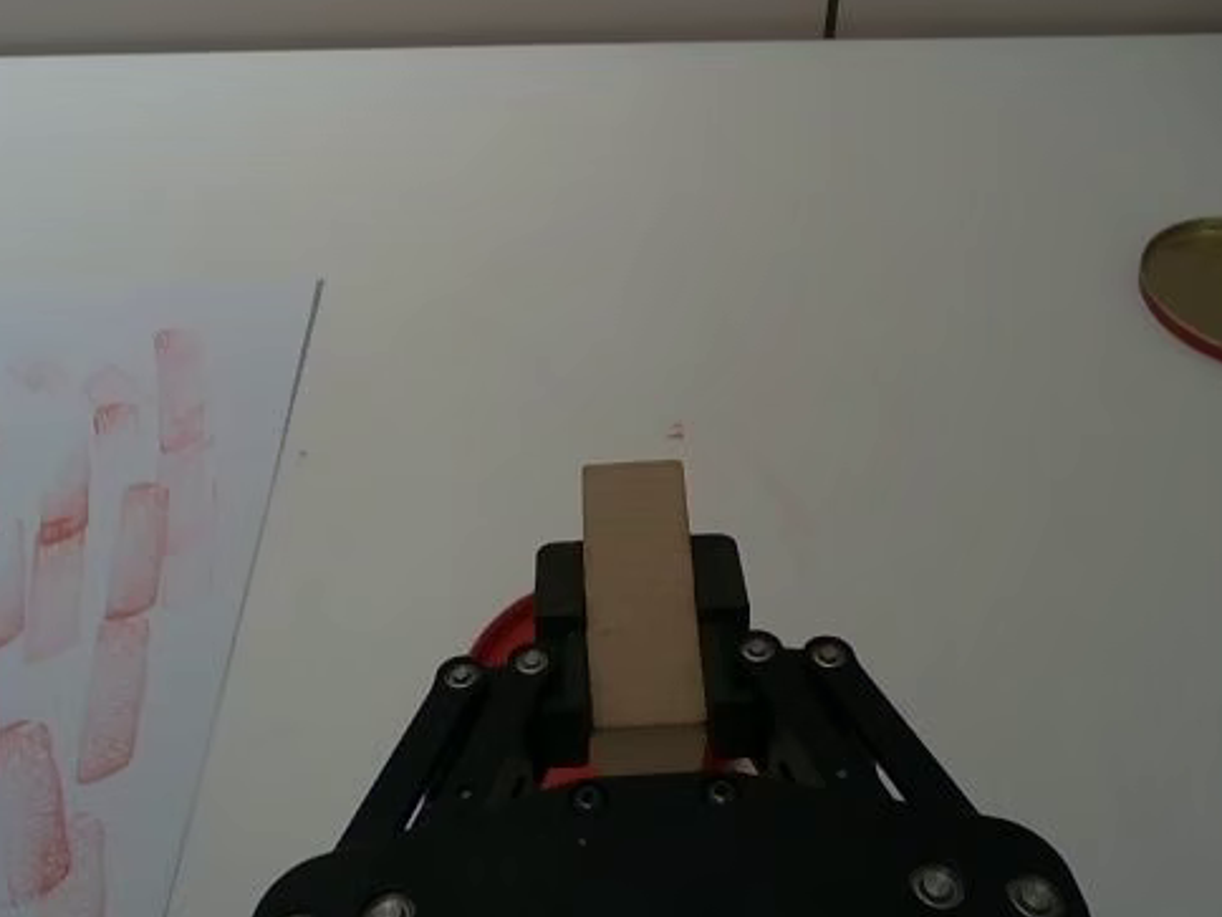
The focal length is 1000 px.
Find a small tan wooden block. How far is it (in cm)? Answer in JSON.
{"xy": [650, 716], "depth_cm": 15.2}
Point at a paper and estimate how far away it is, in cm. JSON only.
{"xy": [39, 476], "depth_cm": 27.7}
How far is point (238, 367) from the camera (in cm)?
30.0
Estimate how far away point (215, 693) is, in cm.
23.6
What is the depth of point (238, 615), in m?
0.25
